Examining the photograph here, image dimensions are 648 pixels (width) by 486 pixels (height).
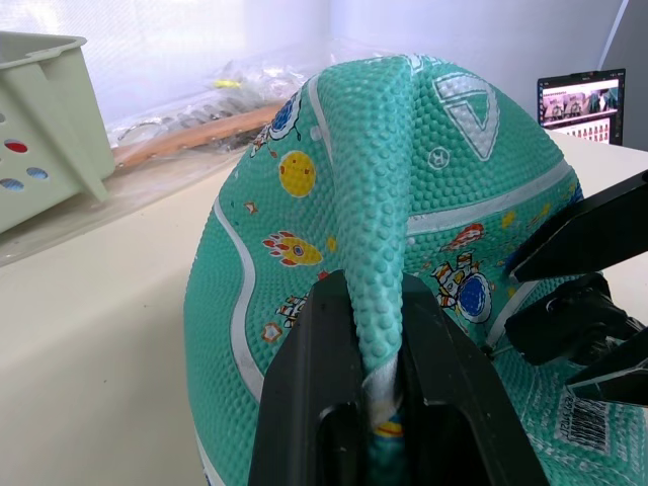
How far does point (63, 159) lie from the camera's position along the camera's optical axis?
261mm

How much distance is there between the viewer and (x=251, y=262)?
0.426 feet

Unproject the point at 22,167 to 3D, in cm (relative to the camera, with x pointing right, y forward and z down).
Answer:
(-18.3, 24.3, -4.6)

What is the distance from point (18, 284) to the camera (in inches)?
10.05

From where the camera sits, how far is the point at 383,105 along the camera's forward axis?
0.274 feet

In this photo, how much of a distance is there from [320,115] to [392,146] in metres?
0.031

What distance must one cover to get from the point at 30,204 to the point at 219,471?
0.787 feet

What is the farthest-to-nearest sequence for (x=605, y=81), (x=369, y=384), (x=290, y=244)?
1. (x=605, y=81)
2. (x=290, y=244)
3. (x=369, y=384)

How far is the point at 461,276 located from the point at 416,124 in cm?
5.8

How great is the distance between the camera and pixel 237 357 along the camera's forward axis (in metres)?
0.107

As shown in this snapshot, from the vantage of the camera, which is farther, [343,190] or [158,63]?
[158,63]

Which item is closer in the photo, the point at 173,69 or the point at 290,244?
the point at 290,244

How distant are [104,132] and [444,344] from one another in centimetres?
31.0

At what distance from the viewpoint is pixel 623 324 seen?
0.121 m

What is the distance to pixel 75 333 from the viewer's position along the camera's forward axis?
0.221m

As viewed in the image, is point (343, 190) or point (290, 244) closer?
point (343, 190)

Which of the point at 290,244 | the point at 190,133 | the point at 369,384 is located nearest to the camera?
the point at 369,384

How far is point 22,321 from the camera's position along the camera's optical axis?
0.228 m

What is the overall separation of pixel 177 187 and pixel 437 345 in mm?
325

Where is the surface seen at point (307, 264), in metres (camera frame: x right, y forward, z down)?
(-0.004, 0.118, 0.007)

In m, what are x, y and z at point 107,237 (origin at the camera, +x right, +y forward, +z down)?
(-0.159, 0.296, -0.004)

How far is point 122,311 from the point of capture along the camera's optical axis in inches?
9.26

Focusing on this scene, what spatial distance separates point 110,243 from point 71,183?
4.8 centimetres
